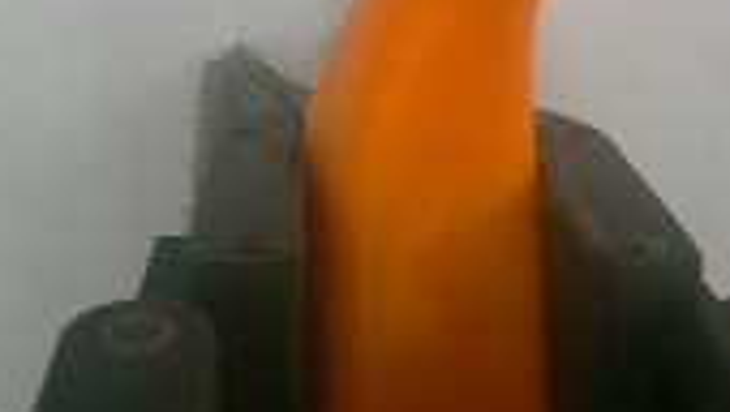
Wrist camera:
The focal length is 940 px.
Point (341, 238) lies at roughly 0.088 metres from the camera.
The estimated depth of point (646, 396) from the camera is 0.080 metres.
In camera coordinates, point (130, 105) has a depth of 0.149 metres.
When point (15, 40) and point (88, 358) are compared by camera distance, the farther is point (15, 40).
